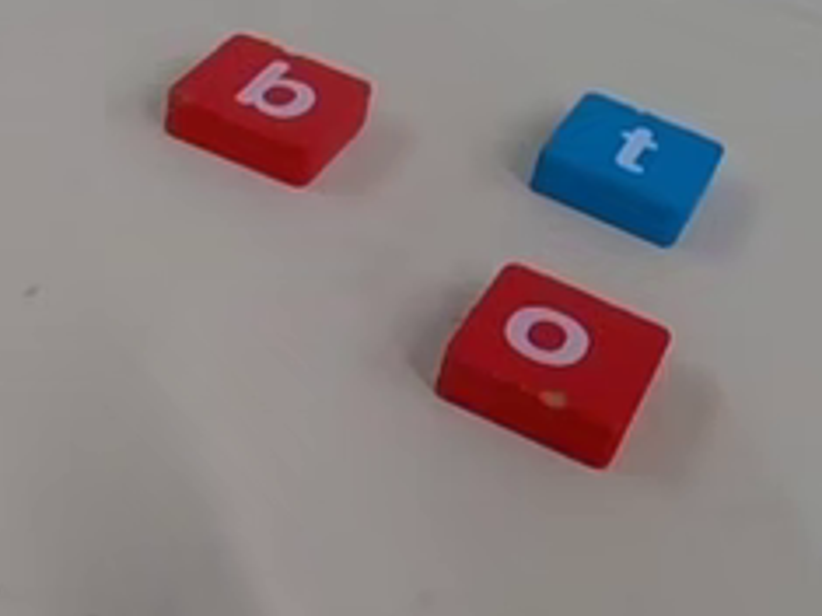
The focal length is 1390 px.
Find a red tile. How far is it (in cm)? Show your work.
Location: (557, 365)
Endpoints: (463, 322), (638, 401)
Apparent size = √((638 - 463)² + (401 - 322)²) = 192 px
True size ≈ 3.1 cm
Distance from the camera = focal length · true size / apparent size = 1390 · 3.1 / 192 = 22.4 cm
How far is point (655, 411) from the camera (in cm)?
23.4
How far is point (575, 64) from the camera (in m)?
0.314
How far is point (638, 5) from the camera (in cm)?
33.7
